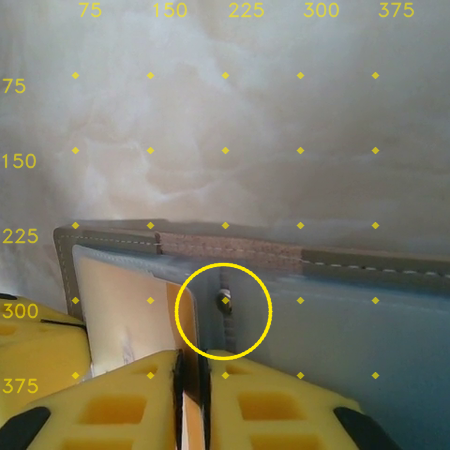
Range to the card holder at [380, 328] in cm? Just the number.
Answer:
7
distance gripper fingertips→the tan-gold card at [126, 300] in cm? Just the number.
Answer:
3
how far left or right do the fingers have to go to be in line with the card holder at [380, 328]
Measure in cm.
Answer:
right: 3
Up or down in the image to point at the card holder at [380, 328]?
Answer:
up
